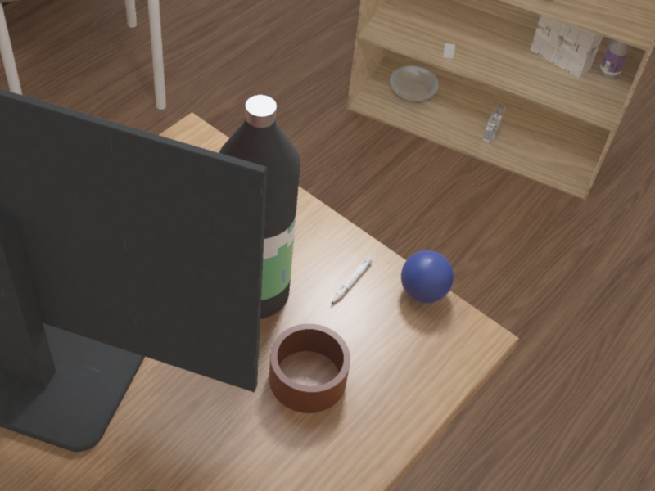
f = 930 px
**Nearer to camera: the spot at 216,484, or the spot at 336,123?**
The spot at 216,484

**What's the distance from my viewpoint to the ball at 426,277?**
113 cm

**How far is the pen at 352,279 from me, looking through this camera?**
118 cm

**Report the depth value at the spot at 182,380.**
108 cm

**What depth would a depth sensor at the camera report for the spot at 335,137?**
265 cm

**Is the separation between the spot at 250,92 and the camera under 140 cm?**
Nope

